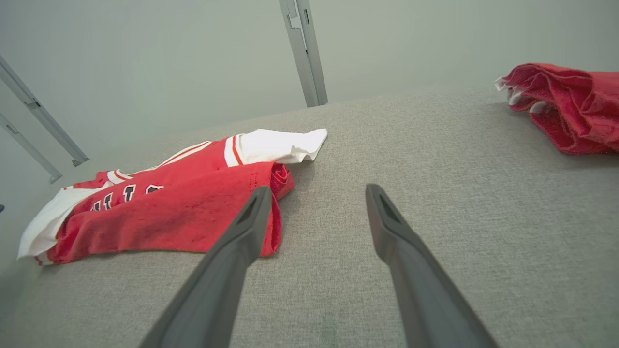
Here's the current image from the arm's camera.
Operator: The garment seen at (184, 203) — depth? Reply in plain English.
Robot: Roughly 0.213 meters from the viewpoint.
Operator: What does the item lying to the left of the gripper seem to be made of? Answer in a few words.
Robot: Soft fabric
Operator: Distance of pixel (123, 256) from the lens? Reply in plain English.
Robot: 0.240 meters or so.
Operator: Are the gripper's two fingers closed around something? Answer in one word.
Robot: No
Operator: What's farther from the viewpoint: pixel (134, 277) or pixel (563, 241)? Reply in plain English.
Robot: Pixel (134, 277), by depth.
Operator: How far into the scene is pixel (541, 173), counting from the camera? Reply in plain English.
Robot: Depth: 0.198 meters.
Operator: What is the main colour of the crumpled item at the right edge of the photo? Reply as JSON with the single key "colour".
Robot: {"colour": "red"}
